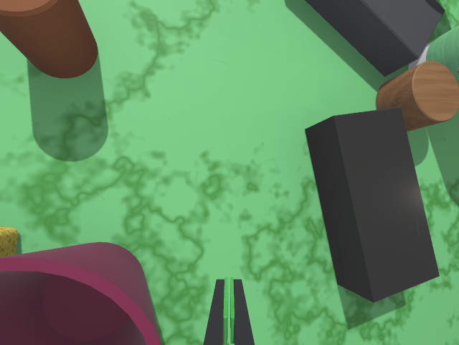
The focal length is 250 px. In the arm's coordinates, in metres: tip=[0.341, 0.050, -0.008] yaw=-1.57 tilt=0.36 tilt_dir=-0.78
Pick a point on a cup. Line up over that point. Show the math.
Cup: at (74, 302)
Going straight down, the gripper lands at: (205, 256)
Gap right in the image ≈ -0.071 m
Gap up in the image ≈ -0.019 m
Image right, in the arm's axes = (cos(yaw), sin(yaw)) = (cos(-1.57), sin(-1.57)) = (0.001, -1.000)
Image up, in the arm's axes = (-sin(yaw), cos(yaw)) = (1.000, 0.001)
Move = gap right × image right + gap up × image up = -0.071 × (0.001, -1.000) + (-0.019) × (1.000, 0.001) = (-0.019, 0.071) m
Goal = tip + move = (0.341, 0.050) + (-0.019, 0.071) = (0.322, 0.121) m
Distance to move = √((-0.019)² + 0.071²) = 0.073 m
Lined up already (within 0.02 m)? 0.073 ≥ 0.02, so no
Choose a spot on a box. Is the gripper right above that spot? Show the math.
Box: at (371, 203)
Going straight down, the gripper lands at: (205, 256)
Gap right in the image ≈ 0.096 m
Gap up in the image ≈ 0.034 m
Image right, in the arm's axes = (cos(yaw), sin(yaw)) = (cos(-1.57), sin(-1.57)) = (0.001, -1.000)
Image up, in the arm's axes = (-sin(yaw), cos(yaw)) = (1.000, 0.001)
Move = gap right × image right + gap up × image up = 0.096 × (0.001, -1.000) + 0.034 × (1.000, 0.001) = (0.034, -0.096) m
Goal = tip + move = (0.341, 0.050) + (0.034, -0.096) = (0.375, -0.046) m
Distance to move = √(0.034² + (-0.096)²) = 0.102 m
Lined up (within 0.02 m)? 0.102 ≥ 0.02, so no
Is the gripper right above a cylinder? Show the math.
Cylinder: at (50, 35)
Going straight down, the gripper lands at: (205, 256)
Gap right in the image ≈ -0.077 m
Gap up in the image ≈ 0.107 m
Image right, in the arm's axes = (cos(yaw), sin(yaw)) = (cos(-1.57), sin(-1.57)) = (0.001, -1.000)
Image up, in the arm's axes = (-sin(yaw), cos(yaw)) = (1.000, 0.001)
Move = gap right × image right + gap up × image up = -0.077 × (0.001, -1.000) + 0.107 × (1.000, 0.001) = (0.107, 0.077) m
Goal = tip + move = (0.341, 0.050) + (0.107, 0.077) = (0.448, 0.127) m
Distance to move = √(0.107² + 0.077²) = 0.132 m
Lined up (within 0.02 m)? 0.132 ≥ 0.02, so no
